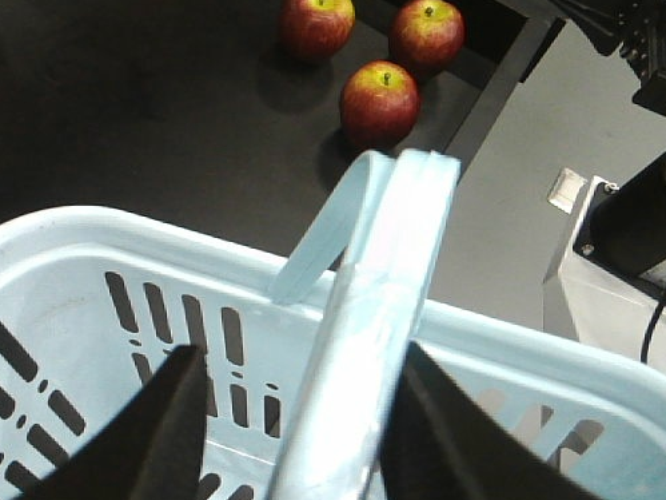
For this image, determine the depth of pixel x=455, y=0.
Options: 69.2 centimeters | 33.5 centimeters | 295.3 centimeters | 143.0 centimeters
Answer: 69.2 centimeters
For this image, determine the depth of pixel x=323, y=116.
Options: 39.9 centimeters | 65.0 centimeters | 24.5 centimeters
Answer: 65.0 centimeters
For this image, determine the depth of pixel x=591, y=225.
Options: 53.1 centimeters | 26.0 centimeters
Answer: 53.1 centimeters
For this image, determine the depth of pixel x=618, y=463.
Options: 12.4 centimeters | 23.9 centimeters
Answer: 23.9 centimeters
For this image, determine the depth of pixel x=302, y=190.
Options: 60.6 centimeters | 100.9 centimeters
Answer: 60.6 centimeters
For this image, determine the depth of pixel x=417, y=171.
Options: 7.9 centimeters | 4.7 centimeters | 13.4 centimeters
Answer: 13.4 centimeters
